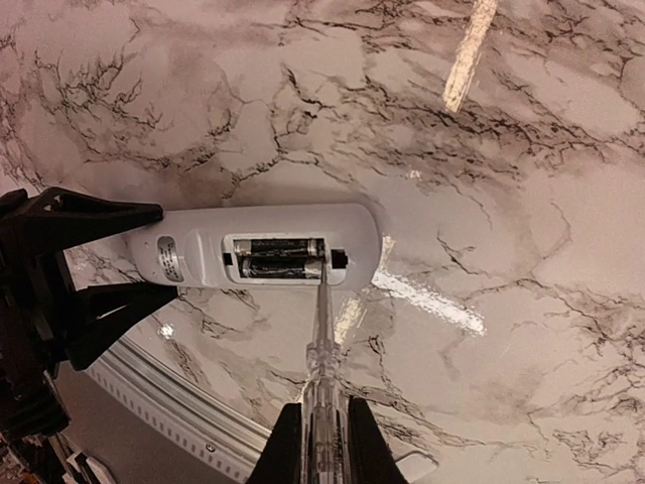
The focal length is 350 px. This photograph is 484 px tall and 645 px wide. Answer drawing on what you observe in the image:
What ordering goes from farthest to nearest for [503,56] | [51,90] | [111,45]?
1. [51,90]
2. [111,45]
3. [503,56]

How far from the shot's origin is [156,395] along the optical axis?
298mm

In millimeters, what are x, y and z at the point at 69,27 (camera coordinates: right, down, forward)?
(-203, -174, 200)

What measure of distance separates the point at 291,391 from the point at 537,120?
22.4cm

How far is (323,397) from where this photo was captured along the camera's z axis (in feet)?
0.30

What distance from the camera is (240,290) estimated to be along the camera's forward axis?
0.21 m

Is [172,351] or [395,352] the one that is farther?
[172,351]

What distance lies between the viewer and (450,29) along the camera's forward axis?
130mm

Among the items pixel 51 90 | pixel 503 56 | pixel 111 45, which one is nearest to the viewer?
pixel 503 56

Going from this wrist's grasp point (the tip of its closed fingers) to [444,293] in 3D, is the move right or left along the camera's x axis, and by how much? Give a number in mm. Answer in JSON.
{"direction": "right", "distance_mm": 66}

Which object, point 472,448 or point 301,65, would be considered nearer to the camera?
point 301,65

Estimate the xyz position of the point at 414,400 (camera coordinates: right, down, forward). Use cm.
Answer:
(6.4, 10.2, 19.9)

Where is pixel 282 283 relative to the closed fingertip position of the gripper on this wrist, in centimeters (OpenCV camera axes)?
(-1.8, -2.9, 7.9)

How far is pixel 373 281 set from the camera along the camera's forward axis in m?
0.18

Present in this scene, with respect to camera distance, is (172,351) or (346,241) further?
(172,351)

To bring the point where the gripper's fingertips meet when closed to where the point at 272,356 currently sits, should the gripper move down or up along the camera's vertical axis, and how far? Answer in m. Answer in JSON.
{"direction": "down", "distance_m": 0.027}

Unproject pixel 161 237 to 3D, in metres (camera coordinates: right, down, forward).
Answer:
(-0.082, -0.001, 0.176)

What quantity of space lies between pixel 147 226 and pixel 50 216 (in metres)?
0.06

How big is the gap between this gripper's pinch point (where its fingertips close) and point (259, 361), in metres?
0.15

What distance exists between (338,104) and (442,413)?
0.640 feet

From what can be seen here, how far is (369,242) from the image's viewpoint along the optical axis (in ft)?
0.53

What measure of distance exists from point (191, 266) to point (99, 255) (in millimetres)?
146

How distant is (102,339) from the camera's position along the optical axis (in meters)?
0.17

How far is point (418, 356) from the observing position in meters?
0.19

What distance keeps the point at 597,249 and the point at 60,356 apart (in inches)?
11.67

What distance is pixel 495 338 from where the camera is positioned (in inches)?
6.65

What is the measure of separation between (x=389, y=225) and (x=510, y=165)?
66 millimetres
